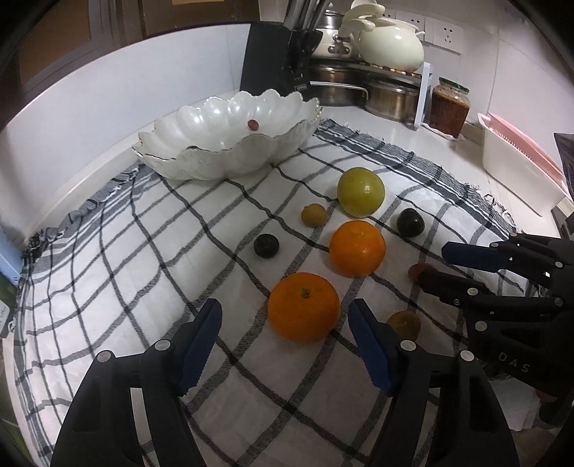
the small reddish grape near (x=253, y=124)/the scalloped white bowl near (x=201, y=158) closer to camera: scalloped white bowl
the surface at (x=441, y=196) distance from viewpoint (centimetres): 23
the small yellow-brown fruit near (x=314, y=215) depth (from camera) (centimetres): 20
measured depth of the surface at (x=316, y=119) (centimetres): 25
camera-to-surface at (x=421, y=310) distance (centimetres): 15
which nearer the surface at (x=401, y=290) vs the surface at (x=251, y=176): surface at (x=401, y=290)
